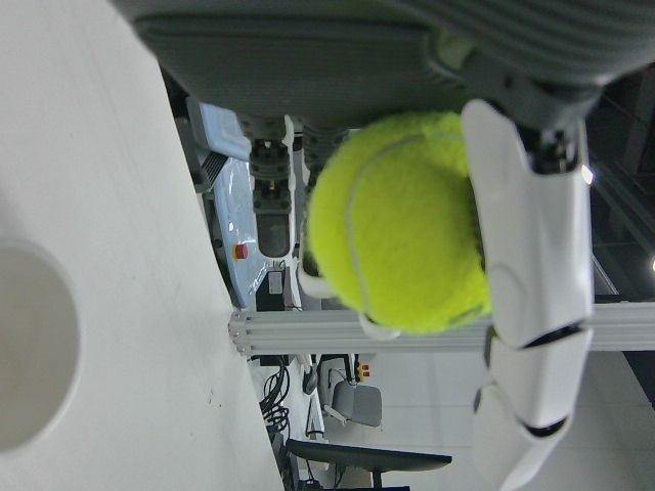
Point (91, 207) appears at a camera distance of 0.405 meters.
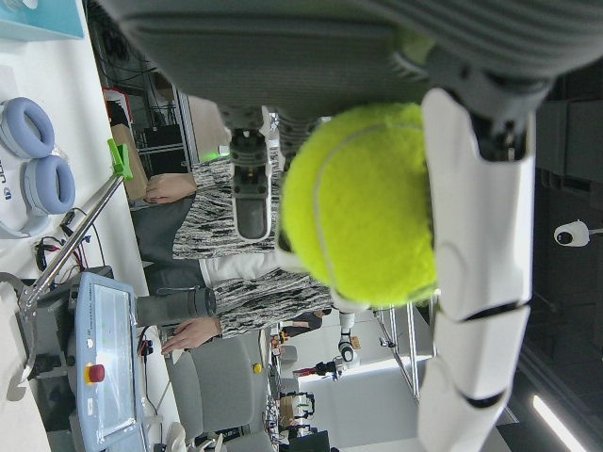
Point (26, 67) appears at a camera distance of 0.792 meters.
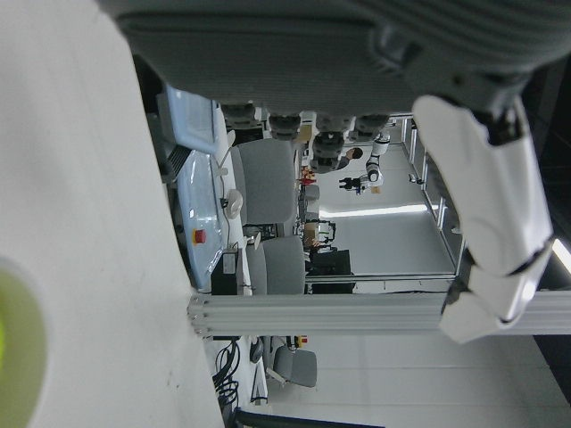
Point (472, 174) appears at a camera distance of 0.154 meters.
